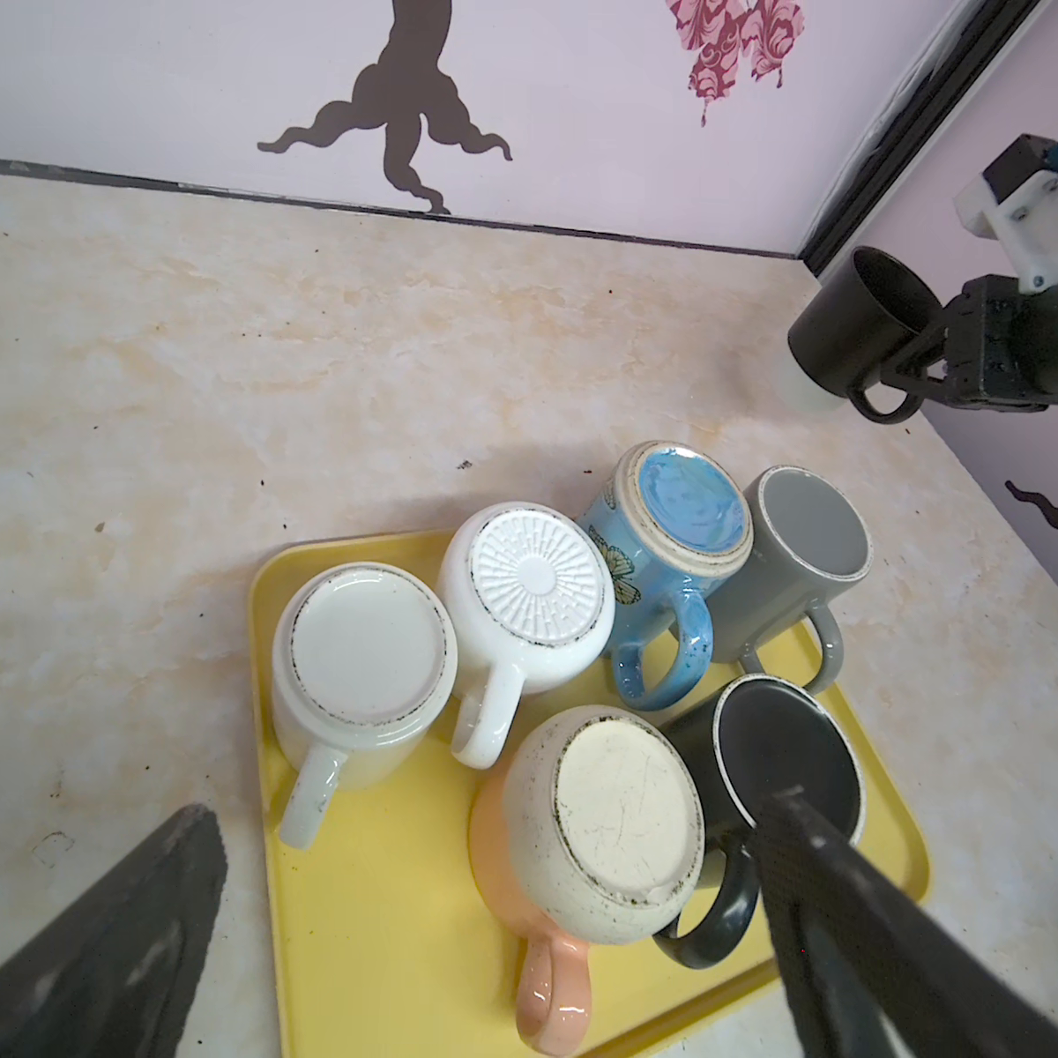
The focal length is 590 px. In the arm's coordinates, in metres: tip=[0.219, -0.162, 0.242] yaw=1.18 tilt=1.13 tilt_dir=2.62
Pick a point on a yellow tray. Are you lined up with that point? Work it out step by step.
Yellow tray: at (396, 957)
Spot straight below the gripper: (349, 939)
Gap right in the picture ≈ 0.022 m
Gap up in the picture ≈ -0.006 m
Picture right, in the arm's axes = (cos(yaw), sin(yaw)) = (cos(1.18), sin(1.18)) = (0.381, 0.925)
Picture up, in the arm's axes = (-sin(yaw), cos(yaw)) = (-0.925, 0.381)
Move = gap right × picture right + gap up × picture up = 0.022 × (0.381, 0.925) + (-0.006) × (-0.925, 0.381) = (0.014, 0.018) m
Goal = tip + move = (0.219, -0.162) + (0.014, 0.018) = (0.233, -0.144) m
Length of the move = √(0.014² + 0.018²) = 0.023 m
Lined up (within 0.02 m)? 0.023 ≥ 0.02, so no
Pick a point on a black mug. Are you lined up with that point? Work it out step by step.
Black mug: at (760, 743)
Spot straight below the gripper: (349, 939)
Gap right in the picture ≈ 0.174 m
Gap up in the picture ≈ 0.068 m
Picture right, in the arm's axes = (cos(yaw), sin(yaw)) = (cos(1.18), sin(1.18)) = (0.381, 0.925)
Picture up, in the arm's axes = (-sin(yaw), cos(yaw)) = (-0.925, 0.381)
Move = gap right × picture right + gap up × picture up = 0.174 × (0.381, 0.925) + 0.068 × (-0.925, 0.381) = (0.003, 0.187) m
Goal = tip + move = (0.219, -0.162) + (0.003, 0.187) = (0.222, 0.025) m
Length of the move = √(0.003² + 0.187²) = 0.187 m
Lined up (within 0.02 m)? 0.187 ≥ 0.02, so no
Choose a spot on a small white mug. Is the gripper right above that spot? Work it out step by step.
Small white mug: at (525, 589)
Spot straight below the gripper: (349, 939)
Gap right in the picture ≈ 0.063 m
Gap up in the picture ≈ 0.132 m
Picture right, in the arm's axes = (cos(yaw), sin(yaw)) = (cos(1.18), sin(1.18)) = (0.381, 0.925)
Picture up, in the arm's axes = (-sin(yaw), cos(yaw)) = (-0.925, 0.381)
Move = gap right × picture right + gap up × picture up = 0.063 × (0.381, 0.925) + 0.132 × (-0.925, 0.381) = (-0.098, 0.109) m
Goal = tip + move = (0.219, -0.162) + (-0.098, 0.109) = (0.121, -0.053) m
Length of the move = √((-0.098)² + 0.109²) = 0.147 m
Lined up (within 0.02 m)? 0.147 ≥ 0.02, so no
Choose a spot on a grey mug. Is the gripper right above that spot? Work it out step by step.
Grey mug: at (807, 560)
Spot straight below the gripper: (349, 939)
Gap right in the picture ≈ 0.217 m
Gap up in the picture ≈ 0.155 m
Picture right, in the arm's axes = (cos(yaw), sin(yaw)) = (cos(1.18), sin(1.18)) = (0.381, 0.925)
Picture up, in the arm's axes = (-sin(yaw), cos(yaw)) = (-0.925, 0.381)
Move = gap right × picture right + gap up × picture up = 0.217 × (0.381, 0.925) + 0.155 × (-0.925, 0.381) = (-0.061, 0.260) m
Goal = tip + move = (0.219, -0.162) + (-0.061, 0.260) = (0.158, 0.098) m
Length of the move = √((-0.061)² + 0.260²) = 0.267 m
Lined up (within 0.02 m)? 0.267 ≥ 0.02, so no
